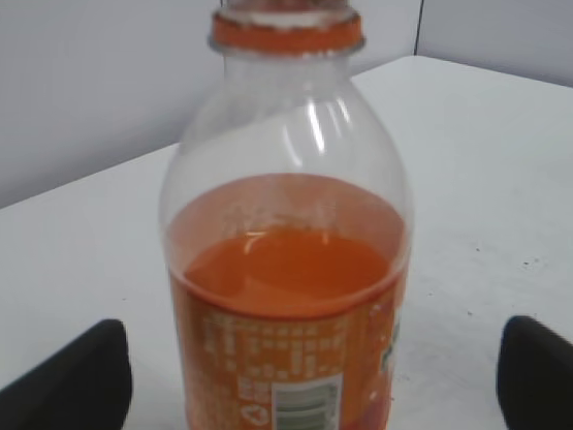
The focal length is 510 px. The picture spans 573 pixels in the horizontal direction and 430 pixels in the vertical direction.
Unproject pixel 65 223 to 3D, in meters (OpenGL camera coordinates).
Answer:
(-0.178, -0.007, -0.418)

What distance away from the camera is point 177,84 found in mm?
561

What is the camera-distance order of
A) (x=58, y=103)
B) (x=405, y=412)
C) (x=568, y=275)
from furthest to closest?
(x=58, y=103)
(x=568, y=275)
(x=405, y=412)

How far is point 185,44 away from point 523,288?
1.357 ft

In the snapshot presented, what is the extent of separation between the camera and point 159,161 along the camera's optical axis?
1.671 feet

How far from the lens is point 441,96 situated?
668mm

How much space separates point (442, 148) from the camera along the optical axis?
53.1 centimetres

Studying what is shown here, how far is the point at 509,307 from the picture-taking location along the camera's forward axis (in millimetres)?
326

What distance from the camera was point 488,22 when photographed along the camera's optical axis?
798 millimetres

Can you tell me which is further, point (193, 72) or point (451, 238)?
point (193, 72)

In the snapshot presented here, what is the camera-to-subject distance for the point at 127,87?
0.520m

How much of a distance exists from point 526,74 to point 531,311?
0.595 metres

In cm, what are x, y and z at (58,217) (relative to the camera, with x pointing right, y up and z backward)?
(-18.7, -0.2, -42.5)

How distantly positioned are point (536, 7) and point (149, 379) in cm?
75.4

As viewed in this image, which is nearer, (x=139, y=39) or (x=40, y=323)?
(x=40, y=323)

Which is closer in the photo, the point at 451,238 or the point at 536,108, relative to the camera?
the point at 451,238

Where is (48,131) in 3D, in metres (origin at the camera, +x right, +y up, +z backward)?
(-0.220, 0.077, -0.479)

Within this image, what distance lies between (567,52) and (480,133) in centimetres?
30.6

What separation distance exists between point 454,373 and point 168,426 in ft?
0.504

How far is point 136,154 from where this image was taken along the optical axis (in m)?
0.556

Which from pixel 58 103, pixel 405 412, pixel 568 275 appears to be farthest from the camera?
pixel 58 103

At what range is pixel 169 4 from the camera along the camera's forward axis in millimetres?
520

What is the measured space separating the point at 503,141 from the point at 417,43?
1.358 feet
